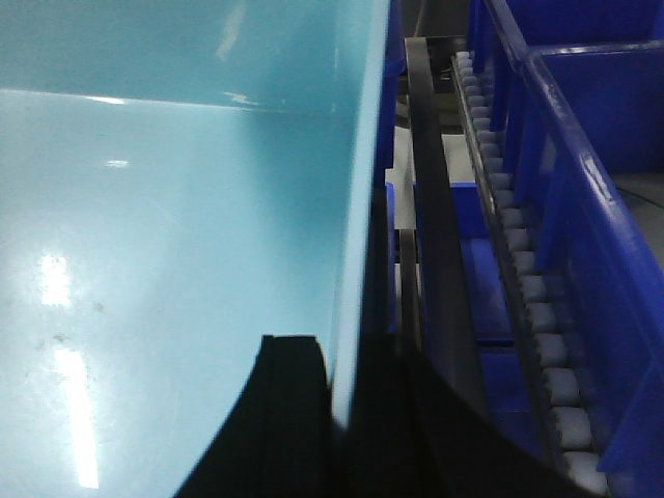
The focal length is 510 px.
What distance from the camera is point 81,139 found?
0.221 meters

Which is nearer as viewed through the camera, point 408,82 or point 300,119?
point 300,119

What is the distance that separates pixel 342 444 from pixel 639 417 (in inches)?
11.66

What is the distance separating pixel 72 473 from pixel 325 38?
0.636 ft

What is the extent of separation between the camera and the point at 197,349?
0.205 m

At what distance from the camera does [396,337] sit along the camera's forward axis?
0.107 metres

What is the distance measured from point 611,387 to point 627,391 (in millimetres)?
25

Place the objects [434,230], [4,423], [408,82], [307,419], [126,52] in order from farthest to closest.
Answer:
1. [408,82]
2. [434,230]
3. [126,52]
4. [4,423]
5. [307,419]

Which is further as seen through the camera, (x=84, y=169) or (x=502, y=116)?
(x=502, y=116)

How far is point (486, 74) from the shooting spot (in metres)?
0.799

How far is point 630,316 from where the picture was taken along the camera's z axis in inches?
12.24

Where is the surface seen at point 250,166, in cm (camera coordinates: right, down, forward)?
(-3.7, -3.0, 23.0)

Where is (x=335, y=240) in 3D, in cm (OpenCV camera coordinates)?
(0.1, 0.3, 22.4)

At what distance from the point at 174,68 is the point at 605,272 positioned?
0.297 meters

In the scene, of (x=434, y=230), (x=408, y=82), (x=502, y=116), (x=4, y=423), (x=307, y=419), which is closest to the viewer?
(x=307, y=419)

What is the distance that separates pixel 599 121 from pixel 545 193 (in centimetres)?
14.2

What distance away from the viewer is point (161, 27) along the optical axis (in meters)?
0.216

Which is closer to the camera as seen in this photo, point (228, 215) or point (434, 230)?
point (228, 215)

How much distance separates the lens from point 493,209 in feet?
2.022

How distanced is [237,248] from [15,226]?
0.089 metres

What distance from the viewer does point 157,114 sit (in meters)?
0.232

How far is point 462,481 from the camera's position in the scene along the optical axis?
6.5 centimetres

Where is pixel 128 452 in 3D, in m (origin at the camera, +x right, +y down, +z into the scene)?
(-0.072, 0.077, 0.183)
